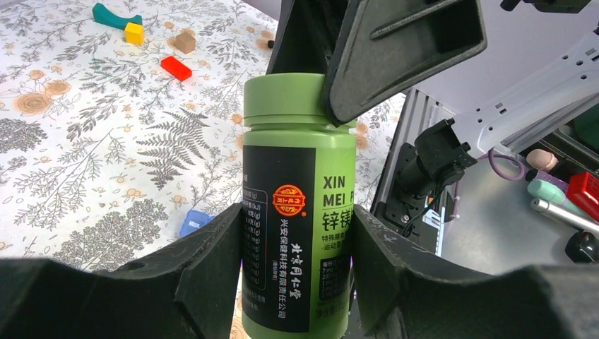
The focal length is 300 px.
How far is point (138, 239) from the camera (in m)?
0.383
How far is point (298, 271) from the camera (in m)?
0.115
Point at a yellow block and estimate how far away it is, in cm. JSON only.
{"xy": [133, 30], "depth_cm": 54.0}
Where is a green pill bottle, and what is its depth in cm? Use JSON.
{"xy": [298, 150], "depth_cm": 11.2}
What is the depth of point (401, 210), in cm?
53.3
